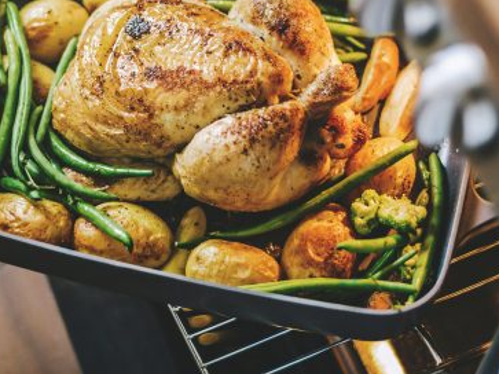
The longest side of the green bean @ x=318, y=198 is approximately 6.2 inches.
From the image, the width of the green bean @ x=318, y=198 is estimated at 0.3 inches.
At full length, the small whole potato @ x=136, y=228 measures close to 2.4 inches.
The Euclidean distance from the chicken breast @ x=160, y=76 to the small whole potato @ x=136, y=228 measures 3.7 inches.
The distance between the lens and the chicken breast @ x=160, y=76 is 23.8 inches.
